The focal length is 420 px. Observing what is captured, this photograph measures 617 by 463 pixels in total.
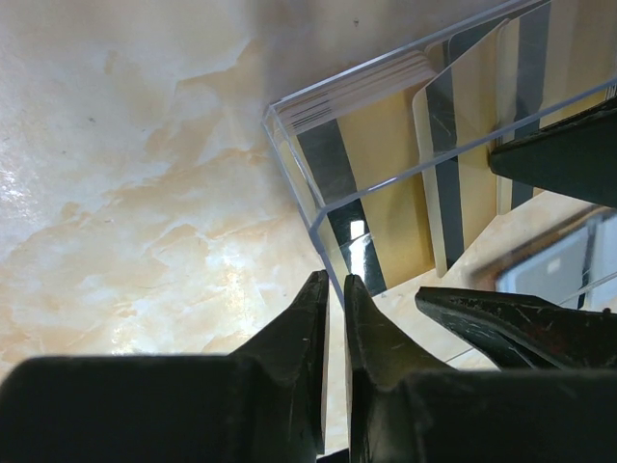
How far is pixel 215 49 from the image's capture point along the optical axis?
0.410 ft

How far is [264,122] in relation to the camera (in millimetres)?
143

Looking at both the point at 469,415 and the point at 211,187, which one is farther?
the point at 211,187

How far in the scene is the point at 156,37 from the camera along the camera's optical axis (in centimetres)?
11.9

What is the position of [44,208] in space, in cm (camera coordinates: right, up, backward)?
(-8.6, 0.7, -14.0)

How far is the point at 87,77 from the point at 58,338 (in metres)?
0.110

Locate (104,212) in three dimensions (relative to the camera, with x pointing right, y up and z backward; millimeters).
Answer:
(-70, 6, -147)

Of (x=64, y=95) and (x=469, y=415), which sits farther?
(x=64, y=95)

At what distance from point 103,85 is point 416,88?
0.094 m

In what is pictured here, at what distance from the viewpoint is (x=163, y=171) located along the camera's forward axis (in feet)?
0.472

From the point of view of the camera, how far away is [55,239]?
14.8cm

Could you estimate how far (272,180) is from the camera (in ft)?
0.520

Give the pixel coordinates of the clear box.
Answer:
[305,174]

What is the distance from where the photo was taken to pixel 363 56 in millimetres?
138

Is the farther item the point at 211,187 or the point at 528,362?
the point at 211,187

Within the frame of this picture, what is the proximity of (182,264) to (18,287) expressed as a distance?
2.22 inches

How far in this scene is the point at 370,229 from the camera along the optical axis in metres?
0.155

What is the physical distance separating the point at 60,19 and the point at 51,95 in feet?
0.069
